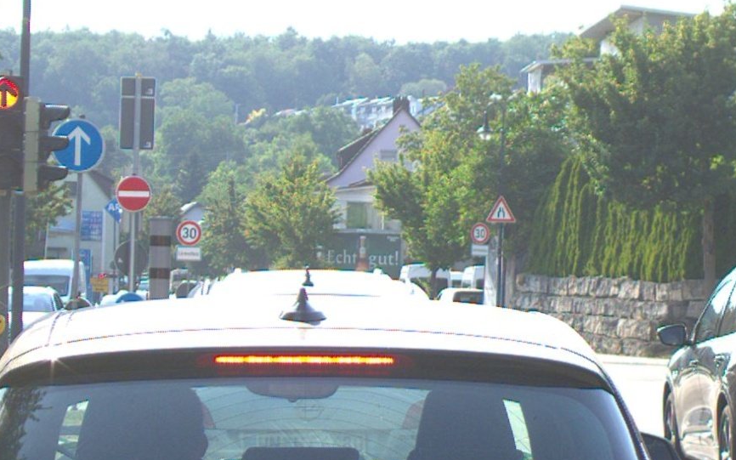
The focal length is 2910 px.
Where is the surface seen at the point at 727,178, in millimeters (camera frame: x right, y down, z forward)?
(7592, -1067, 61736)

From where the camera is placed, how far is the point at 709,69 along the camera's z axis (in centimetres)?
6097

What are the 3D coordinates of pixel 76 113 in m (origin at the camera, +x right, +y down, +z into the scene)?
(-2.90, -1.15, 28.88)

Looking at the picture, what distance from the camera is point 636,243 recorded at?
240 ft

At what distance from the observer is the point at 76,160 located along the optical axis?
29.1m

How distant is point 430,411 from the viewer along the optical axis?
5195mm

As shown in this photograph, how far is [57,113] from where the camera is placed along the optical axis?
28.9 m

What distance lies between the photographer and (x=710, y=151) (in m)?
61.8

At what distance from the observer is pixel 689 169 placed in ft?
203

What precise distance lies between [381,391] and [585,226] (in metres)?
74.8

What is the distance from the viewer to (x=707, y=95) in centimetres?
6133

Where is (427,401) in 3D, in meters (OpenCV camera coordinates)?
(0.11, 0.31, 5.24)

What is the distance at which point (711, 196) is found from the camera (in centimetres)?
6164
